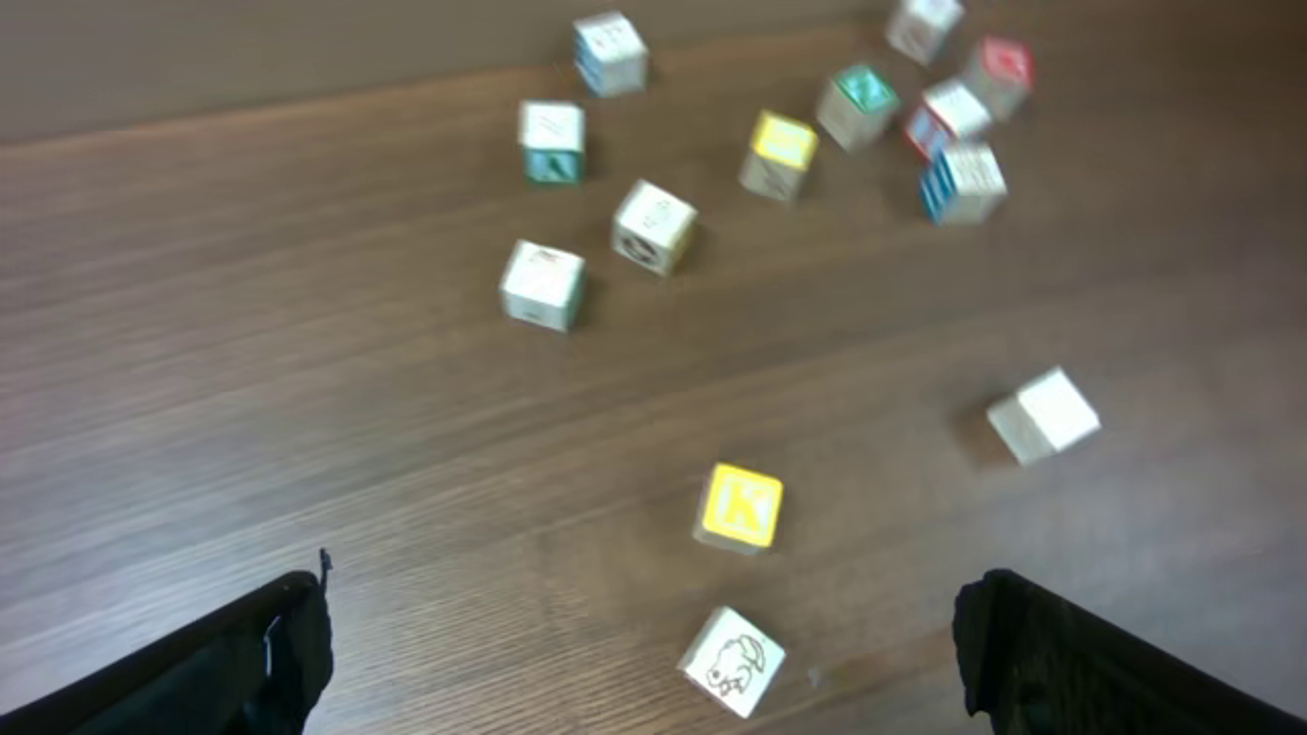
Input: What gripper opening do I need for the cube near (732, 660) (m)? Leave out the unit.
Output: 0.033
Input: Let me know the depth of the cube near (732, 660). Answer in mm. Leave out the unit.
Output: 256
